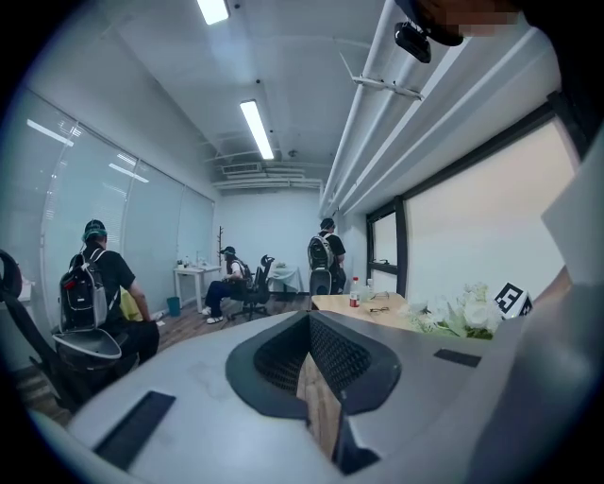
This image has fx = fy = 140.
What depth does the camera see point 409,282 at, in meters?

The depth is 1.372 m.

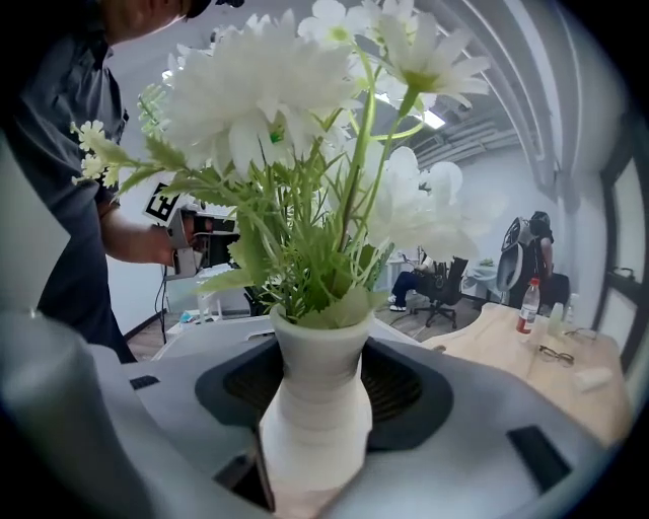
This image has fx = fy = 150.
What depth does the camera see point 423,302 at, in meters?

The depth is 2.449 m.

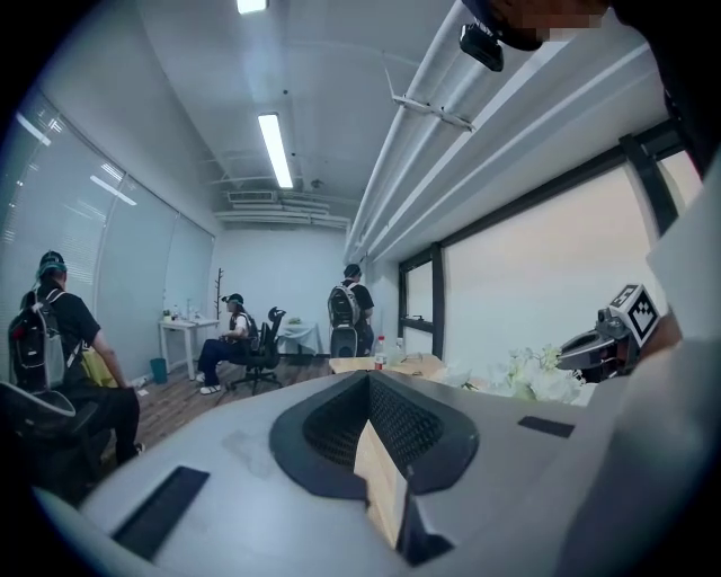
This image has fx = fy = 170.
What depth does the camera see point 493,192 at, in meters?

The depth is 0.779 m.

